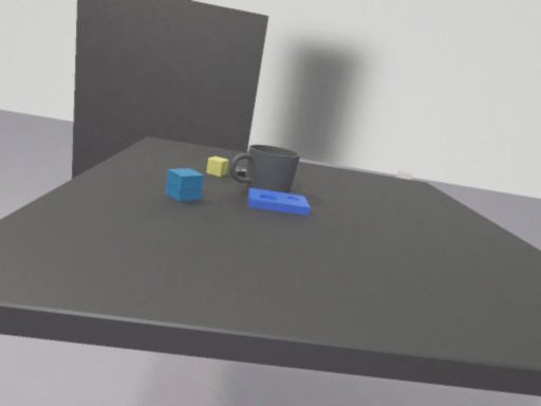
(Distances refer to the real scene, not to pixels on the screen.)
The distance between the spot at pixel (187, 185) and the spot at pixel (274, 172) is 17 centimetres.
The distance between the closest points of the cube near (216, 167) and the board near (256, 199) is 12 centimetres.
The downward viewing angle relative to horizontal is 17°.
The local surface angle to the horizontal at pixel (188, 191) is 90°.
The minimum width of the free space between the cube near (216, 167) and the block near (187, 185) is 15 centimetres.
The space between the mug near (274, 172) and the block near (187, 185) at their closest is 8 centimetres.
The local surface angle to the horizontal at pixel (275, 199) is 7°.
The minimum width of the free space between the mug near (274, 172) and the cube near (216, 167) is 6 centimetres.
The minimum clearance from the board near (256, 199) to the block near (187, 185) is 8 centimetres.
